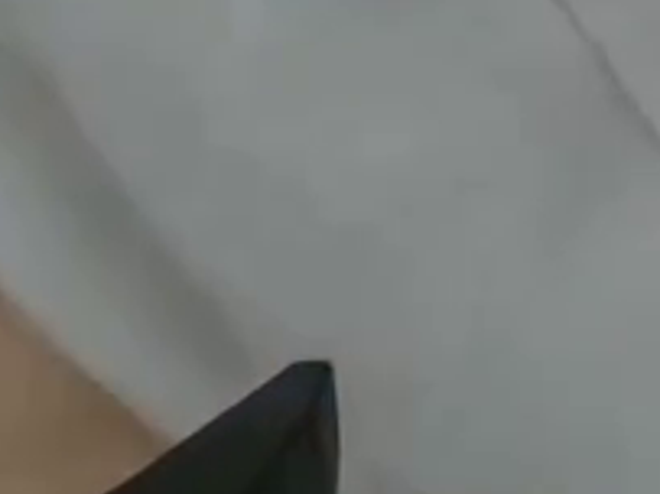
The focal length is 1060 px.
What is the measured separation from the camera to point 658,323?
0.655ft

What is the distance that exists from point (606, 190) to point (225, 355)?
7.9cm

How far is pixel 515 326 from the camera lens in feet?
0.647

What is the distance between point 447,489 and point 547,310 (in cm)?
3.8

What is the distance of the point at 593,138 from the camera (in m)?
0.201

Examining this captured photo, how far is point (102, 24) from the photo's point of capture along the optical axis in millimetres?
195

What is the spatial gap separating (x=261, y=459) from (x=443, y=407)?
0.119 metres

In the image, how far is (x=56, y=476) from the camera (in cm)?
18.9

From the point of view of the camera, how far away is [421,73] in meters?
0.200

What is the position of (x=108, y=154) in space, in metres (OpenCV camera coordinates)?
(-0.038, -0.017, 0.194)

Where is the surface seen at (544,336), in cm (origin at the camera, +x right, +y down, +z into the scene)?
(4.1, 1.7, 19.8)

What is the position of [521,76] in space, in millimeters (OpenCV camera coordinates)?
(38, -33, 201)

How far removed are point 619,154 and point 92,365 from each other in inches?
4.15

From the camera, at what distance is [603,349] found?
0.651 feet

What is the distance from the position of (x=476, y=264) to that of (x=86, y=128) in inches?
2.94

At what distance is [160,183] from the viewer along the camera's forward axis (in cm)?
19.4

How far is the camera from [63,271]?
192mm
